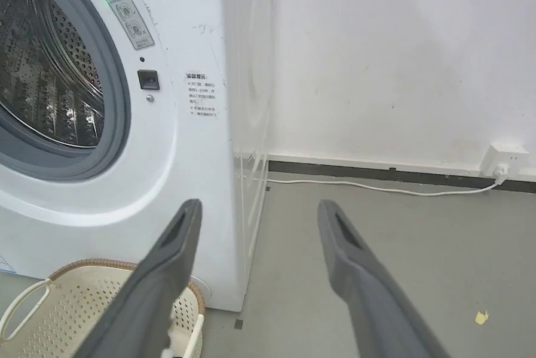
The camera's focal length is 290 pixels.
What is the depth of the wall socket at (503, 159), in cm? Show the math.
True span ≈ 11.7 cm
Opposite edges: (483, 159), (527, 159)
Apparent span = 527 − 483 = 44 px
Depth = focal length × true span / apparent span = 290 × 11.7 / 44 = 77.1 cm
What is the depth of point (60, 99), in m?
0.61
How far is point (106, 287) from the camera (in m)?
0.57
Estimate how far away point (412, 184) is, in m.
0.93
